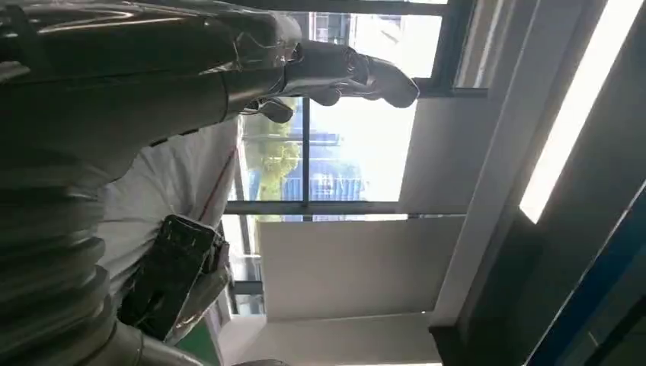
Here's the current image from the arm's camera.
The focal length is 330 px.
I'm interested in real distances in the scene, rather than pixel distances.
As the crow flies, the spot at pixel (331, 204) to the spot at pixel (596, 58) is 2.90 meters.
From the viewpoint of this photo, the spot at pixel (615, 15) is 1.46 meters away.
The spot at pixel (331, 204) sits 4.04 meters from the camera.
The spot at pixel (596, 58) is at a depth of 1.58 meters.
